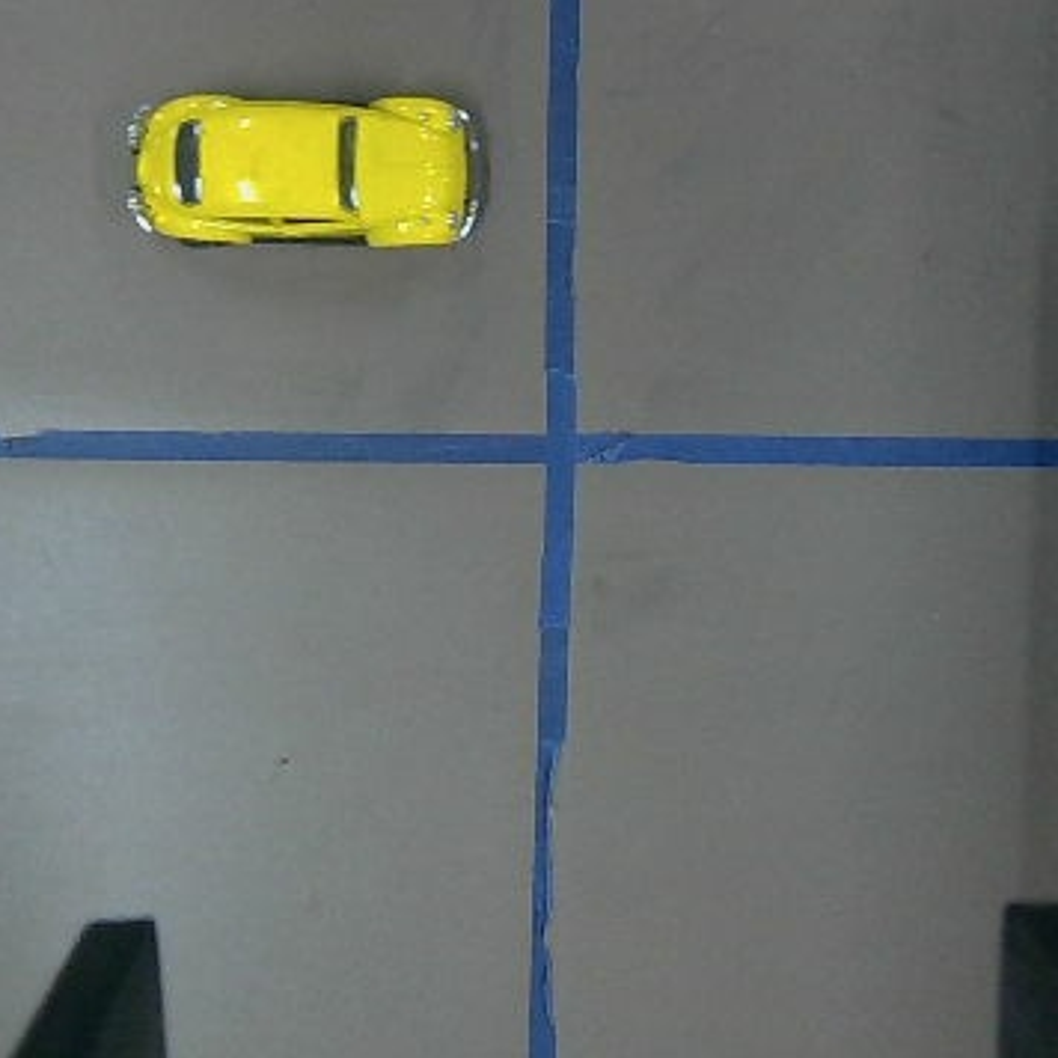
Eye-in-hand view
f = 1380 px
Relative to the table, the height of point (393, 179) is 0.033 m.
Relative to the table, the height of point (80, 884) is 0.000 m.
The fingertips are 0.316 m off the table.
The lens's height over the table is 0.470 m.
